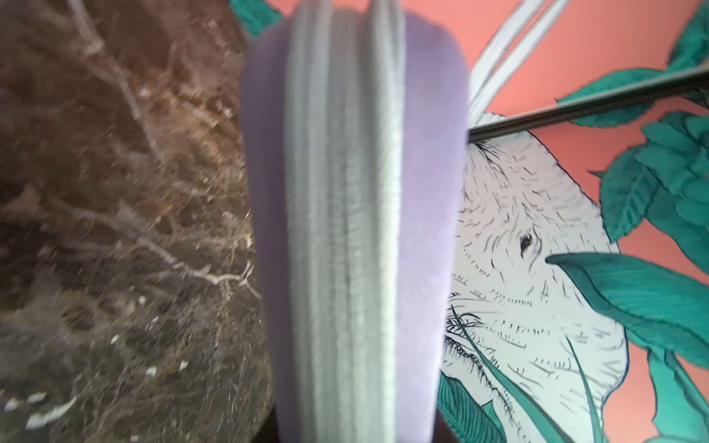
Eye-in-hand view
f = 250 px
Input: Does the spot at (470, 304) lie beyond 40 cm of the camera? Reply YES or NO.
Output: YES
Input: Let me know the depth of the spot at (479, 323). [centimetres]
Output: 62.6 cm
Input: The spot at (575, 306) is how far from the camera (centimetres)?
Output: 57.3 cm
Input: hey which is further back, the spot at (139, 429) or the spot at (527, 66)
Output: the spot at (527, 66)
